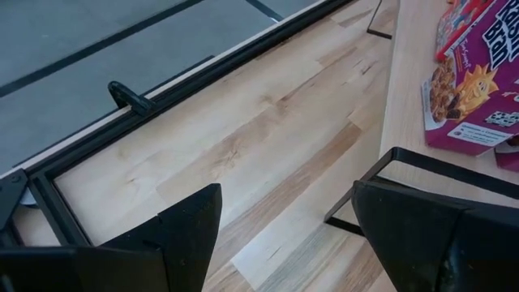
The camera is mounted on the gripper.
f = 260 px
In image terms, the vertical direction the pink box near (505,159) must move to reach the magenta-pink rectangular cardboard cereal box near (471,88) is up.
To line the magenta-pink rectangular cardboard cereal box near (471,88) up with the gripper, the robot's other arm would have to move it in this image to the left.
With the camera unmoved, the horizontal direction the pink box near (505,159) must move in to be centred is left.
